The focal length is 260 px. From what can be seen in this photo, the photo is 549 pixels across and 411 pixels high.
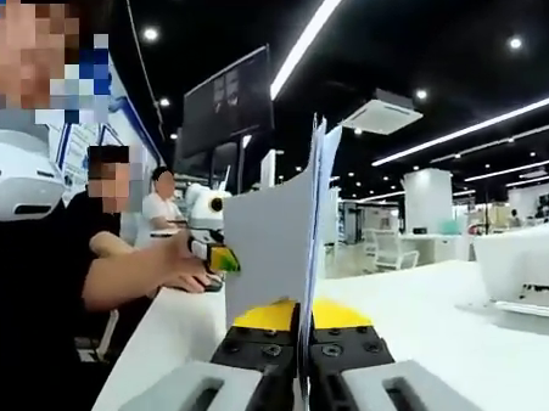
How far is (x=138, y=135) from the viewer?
12.212ft

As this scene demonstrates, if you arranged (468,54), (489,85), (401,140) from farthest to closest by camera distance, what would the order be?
(401,140), (489,85), (468,54)

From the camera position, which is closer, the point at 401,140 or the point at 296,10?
the point at 296,10

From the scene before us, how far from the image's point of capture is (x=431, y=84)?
2714mm

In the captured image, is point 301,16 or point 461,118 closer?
point 301,16

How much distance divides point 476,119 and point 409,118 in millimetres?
1562

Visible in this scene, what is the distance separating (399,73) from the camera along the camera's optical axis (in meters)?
2.663

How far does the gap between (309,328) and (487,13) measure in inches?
117.32

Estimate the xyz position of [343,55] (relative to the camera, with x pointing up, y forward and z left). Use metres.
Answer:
(1.740, 2.521, -0.774)

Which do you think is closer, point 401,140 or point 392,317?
point 392,317

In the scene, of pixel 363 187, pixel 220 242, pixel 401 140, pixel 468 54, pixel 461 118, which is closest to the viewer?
pixel 220 242

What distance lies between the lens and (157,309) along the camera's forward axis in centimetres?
43.0

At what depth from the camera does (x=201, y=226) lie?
15.65 inches

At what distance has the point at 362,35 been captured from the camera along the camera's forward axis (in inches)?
84.58

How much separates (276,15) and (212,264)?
2609 millimetres

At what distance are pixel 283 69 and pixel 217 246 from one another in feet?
8.614

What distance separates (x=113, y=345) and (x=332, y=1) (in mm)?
2455

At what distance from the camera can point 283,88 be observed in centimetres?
295.8

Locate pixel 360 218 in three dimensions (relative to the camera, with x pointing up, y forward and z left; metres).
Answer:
(-0.284, 5.128, -1.790)

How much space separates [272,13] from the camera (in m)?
2.029

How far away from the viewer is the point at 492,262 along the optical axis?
1.128ft

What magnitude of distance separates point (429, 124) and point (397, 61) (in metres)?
1.897

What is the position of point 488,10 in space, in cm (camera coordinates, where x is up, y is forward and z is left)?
(183.6, 121.0, -198.9)
